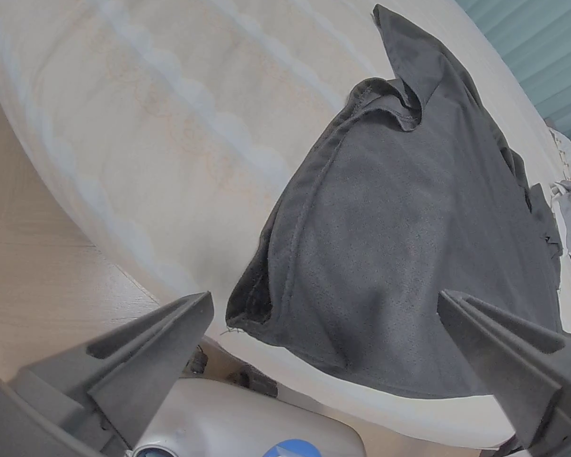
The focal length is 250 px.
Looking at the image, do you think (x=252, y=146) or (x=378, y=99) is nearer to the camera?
(x=252, y=146)

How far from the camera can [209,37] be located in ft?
0.419

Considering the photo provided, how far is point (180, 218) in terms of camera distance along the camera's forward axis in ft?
0.375

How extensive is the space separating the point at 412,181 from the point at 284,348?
141 mm

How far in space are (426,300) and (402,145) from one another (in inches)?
4.61

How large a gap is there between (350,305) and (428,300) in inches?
2.54

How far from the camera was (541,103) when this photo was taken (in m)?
0.904

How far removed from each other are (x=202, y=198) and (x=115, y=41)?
0.110 m

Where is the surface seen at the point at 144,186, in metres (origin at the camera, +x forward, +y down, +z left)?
(0.110, -0.017, 0.067)

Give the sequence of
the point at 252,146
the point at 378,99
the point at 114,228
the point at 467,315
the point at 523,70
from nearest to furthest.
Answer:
1. the point at 467,315
2. the point at 114,228
3. the point at 252,146
4. the point at 378,99
5. the point at 523,70

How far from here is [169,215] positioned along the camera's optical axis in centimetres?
11.3

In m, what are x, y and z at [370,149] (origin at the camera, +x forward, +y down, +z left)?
(0.154, -0.052, -0.058)

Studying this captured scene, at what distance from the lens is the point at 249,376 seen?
0.459 meters

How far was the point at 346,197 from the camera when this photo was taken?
0.138 metres

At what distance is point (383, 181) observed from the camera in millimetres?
153

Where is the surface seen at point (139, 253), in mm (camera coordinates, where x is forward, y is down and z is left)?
(111, 14, 69)

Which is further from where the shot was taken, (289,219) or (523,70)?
(523,70)

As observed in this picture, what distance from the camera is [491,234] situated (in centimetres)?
20.9

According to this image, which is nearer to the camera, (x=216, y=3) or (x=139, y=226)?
(x=139, y=226)

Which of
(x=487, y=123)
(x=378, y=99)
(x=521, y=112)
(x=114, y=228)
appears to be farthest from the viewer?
(x=521, y=112)

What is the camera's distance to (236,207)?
122 mm

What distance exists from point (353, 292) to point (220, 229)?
0.076m

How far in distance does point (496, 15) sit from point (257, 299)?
1769 millimetres
